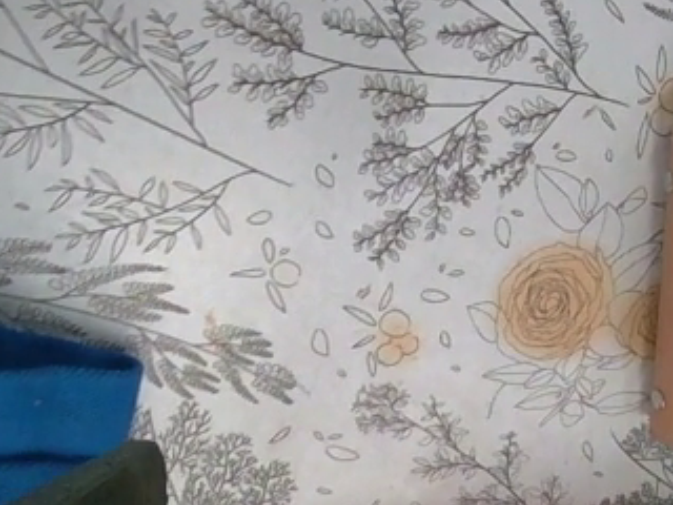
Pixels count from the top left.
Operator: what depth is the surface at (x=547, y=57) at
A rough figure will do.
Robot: ~10 inches
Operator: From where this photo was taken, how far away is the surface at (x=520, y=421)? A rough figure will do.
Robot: ~11 inches
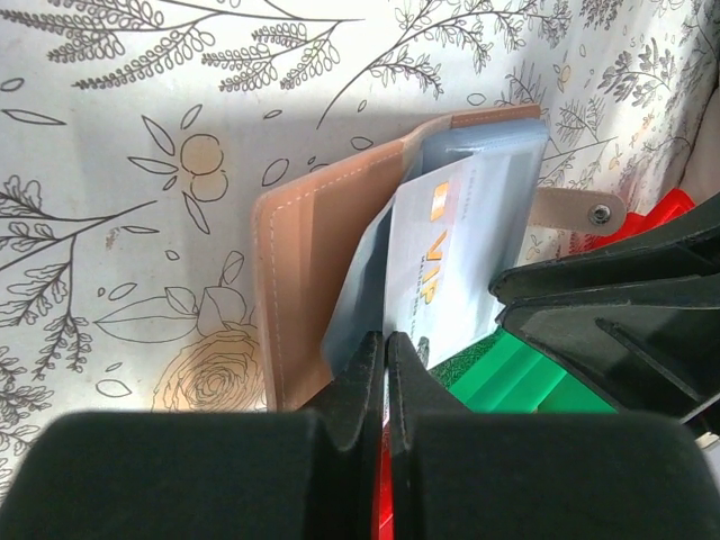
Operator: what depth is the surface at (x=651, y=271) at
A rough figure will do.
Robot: ~7 inches
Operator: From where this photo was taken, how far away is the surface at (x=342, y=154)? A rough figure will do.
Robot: ~6 inches
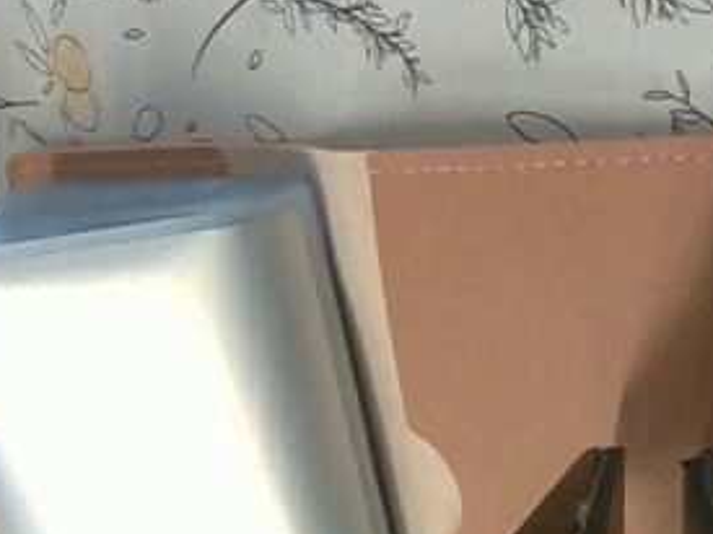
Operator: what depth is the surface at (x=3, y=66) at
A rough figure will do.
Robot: ~10 inches
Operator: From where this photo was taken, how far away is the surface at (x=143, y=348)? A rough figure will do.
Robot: ~7 inches
